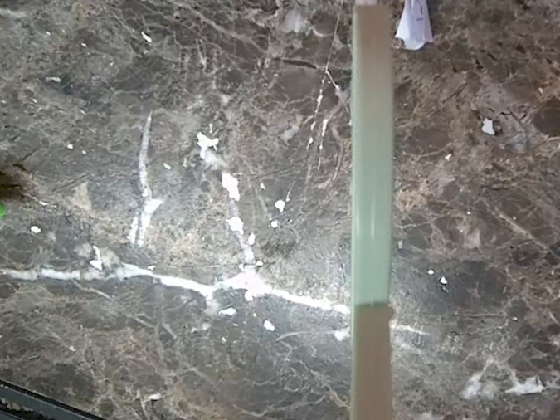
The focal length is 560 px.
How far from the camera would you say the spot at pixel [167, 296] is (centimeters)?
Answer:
33.5 centimeters
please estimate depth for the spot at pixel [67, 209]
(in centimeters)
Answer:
33.8 centimeters
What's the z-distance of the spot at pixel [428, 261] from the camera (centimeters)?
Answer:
28.8 centimeters
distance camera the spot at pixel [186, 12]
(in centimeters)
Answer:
29.4 centimeters
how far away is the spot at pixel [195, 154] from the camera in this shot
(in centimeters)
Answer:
31.0 centimeters
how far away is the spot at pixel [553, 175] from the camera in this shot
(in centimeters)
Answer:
26.0 centimeters
